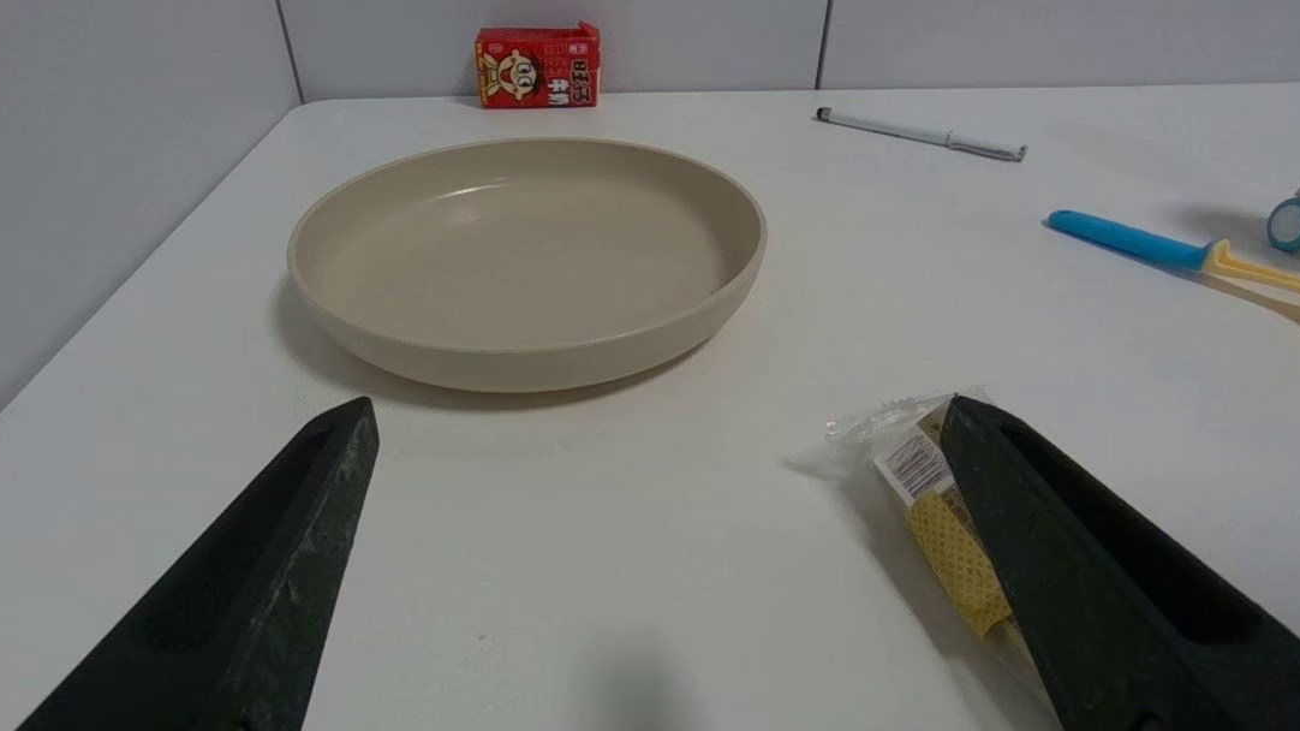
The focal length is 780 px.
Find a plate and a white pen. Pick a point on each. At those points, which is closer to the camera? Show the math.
Plate: pixel (529, 262), depth ~ 38.1 cm
White pen: pixel (999, 152), depth ~ 47.7 cm
Depths: 38.1 < 47.7
Closer: plate
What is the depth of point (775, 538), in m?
0.246
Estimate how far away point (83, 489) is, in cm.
27.8
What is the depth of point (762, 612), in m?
0.225
